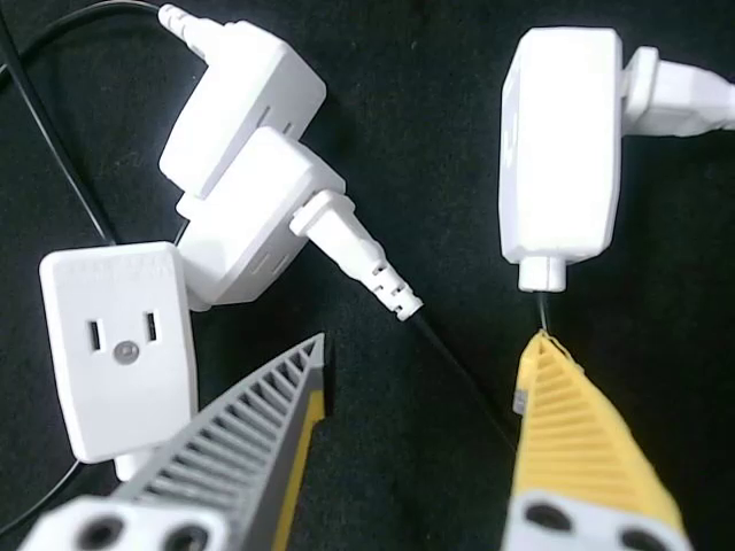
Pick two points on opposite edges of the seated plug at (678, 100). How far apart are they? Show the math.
True size: about 1.6 cm
Endpoints: (678, 63), (678, 136)
Size in pixels = 136 - 63 = 73 px
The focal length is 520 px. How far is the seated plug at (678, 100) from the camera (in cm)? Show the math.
Distance from the camera = focal length * true size / size in pixels = 520 * 1.6 / 73 = 11.4 cm
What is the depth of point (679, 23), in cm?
13.1
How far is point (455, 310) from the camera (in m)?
0.14
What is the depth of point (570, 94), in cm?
10.7
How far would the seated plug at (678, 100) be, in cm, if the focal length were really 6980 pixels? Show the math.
Distance from the camera = focal length * true size / size in pixels = 6980 * 1.6 / 73 = 153.0 cm
